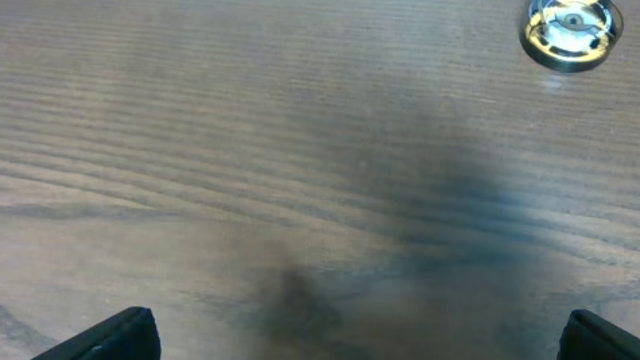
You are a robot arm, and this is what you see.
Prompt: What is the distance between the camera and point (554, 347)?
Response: Point (554, 347) lies at roughly 0.158m from the camera.

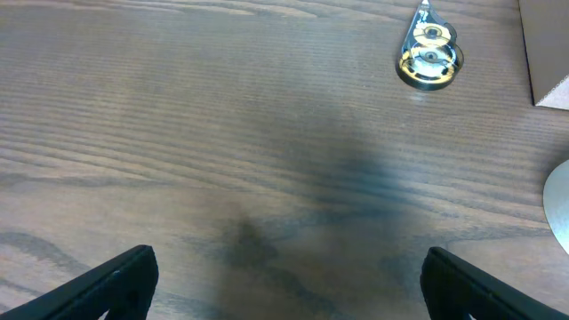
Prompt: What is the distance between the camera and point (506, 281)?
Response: Point (506, 281) lies at roughly 0.159m from the camera.

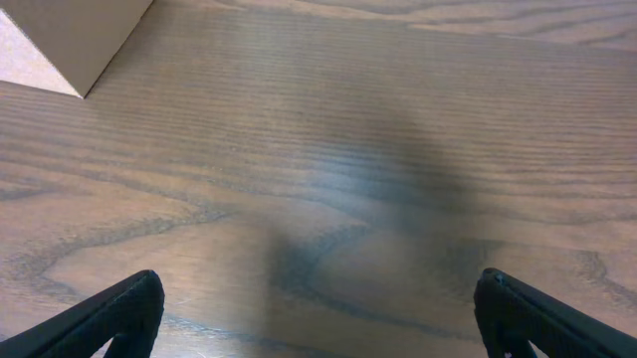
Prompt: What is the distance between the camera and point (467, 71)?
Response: Point (467, 71) lies at roughly 0.249m from the camera.

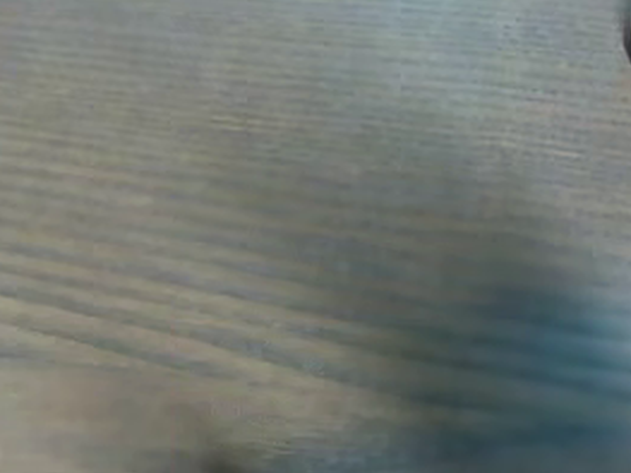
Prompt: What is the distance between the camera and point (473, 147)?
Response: Point (473, 147) lies at roughly 0.223m from the camera.

